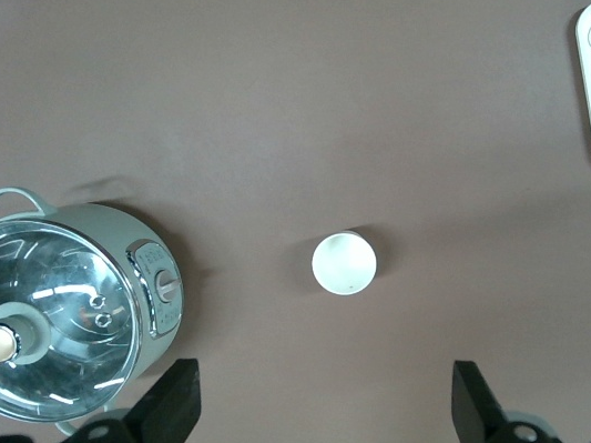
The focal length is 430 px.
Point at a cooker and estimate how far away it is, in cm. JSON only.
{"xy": [78, 310], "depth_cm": 54.0}
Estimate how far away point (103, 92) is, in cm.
58.1
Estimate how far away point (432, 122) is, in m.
0.58
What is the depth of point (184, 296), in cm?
61.8
